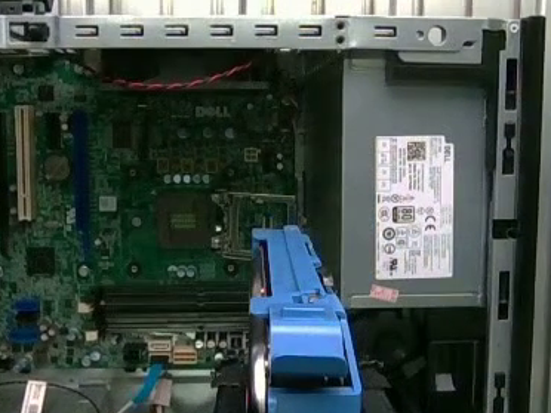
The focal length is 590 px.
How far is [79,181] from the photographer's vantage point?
0.435 metres

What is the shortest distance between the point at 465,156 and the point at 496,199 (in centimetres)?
2.7

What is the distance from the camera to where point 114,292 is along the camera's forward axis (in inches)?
17.73

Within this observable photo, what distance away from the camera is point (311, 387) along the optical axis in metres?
0.139

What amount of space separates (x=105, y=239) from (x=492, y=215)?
27.8 cm

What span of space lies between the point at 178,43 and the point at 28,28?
0.241 feet

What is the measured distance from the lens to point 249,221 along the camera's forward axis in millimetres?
451

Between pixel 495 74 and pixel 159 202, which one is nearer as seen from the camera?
pixel 495 74

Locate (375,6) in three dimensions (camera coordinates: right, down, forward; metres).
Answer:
(0.079, -0.158, 0.456)

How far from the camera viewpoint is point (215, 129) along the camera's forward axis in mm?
440

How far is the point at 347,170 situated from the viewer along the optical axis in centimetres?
31.3

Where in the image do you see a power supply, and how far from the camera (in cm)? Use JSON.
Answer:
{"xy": [412, 188], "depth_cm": 31.7}

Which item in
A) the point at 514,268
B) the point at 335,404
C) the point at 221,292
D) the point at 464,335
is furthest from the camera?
the point at 221,292

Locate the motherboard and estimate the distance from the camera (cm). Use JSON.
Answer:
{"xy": [145, 205], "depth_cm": 44.4}

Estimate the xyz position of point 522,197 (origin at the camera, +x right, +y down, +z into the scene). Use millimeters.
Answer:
(129, -5, 311)

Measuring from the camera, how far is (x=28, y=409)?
1.331 feet

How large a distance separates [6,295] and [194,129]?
19.3 cm

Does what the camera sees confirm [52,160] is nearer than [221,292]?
Yes

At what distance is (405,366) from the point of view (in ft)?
1.574
